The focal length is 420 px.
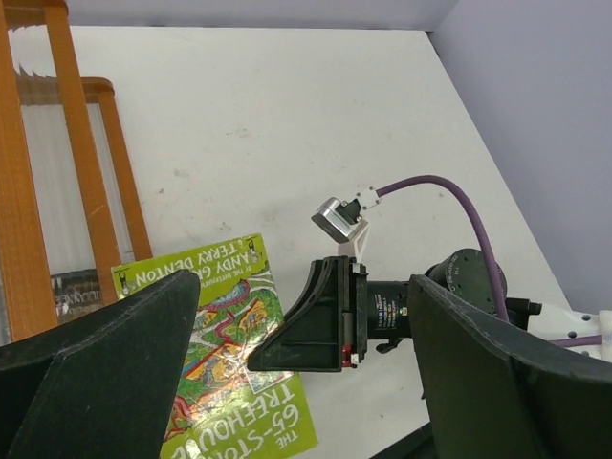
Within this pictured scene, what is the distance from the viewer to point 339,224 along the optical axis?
392 millimetres

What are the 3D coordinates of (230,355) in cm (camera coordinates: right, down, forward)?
(-6.4, 10.8, 35.6)

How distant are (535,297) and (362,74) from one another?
527 mm

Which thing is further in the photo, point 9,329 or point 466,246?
point 466,246

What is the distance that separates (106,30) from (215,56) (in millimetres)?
160

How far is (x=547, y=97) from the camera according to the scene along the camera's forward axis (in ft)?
2.519

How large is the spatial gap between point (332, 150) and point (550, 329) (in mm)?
435

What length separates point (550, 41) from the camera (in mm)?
742

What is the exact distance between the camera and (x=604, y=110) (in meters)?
0.687

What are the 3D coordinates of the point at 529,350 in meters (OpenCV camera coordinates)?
(0.043, 0.023, 0.077)

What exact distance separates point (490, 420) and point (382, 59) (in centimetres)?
85.0

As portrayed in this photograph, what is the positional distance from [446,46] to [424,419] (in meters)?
0.799

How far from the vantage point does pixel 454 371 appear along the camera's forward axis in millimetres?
97

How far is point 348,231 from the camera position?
1.289 feet

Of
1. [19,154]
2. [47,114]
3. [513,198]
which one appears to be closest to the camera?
[19,154]

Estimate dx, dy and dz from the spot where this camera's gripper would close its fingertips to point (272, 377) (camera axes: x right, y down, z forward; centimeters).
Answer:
(-2.8, 11.0, 21.1)

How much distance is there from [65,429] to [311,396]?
49.2 cm

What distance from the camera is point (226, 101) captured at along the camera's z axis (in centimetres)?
65.0

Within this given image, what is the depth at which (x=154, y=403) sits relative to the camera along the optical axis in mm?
112

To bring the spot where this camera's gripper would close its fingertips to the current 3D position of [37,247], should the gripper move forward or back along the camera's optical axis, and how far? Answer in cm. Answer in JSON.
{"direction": "forward", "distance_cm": 6.3}

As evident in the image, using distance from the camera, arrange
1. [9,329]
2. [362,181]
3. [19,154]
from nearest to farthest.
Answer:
[9,329], [19,154], [362,181]

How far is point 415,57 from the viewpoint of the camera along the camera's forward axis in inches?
34.29

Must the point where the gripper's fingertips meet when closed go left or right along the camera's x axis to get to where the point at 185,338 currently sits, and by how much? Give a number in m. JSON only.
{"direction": "left", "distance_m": 0.038}

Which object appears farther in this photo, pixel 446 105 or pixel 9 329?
pixel 446 105

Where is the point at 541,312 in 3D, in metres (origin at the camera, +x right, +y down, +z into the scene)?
(0.217, 0.076, 0.372)

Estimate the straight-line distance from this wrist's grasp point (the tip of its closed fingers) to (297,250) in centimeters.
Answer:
45.2

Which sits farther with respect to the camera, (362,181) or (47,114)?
(362,181)
